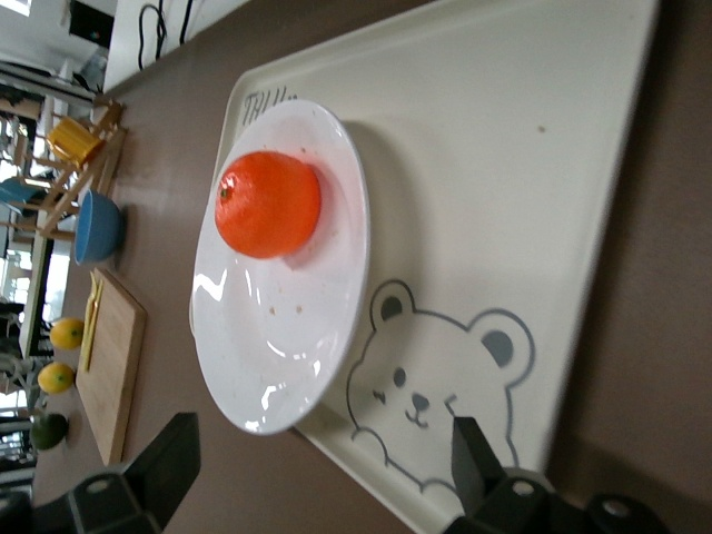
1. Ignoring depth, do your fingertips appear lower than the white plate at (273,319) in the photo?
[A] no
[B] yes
B
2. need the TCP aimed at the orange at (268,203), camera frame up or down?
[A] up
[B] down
A
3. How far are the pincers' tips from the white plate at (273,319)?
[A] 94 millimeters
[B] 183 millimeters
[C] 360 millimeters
B
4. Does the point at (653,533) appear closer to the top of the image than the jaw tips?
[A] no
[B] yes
A
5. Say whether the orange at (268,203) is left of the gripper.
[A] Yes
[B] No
A
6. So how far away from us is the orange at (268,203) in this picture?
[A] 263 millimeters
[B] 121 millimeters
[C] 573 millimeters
A
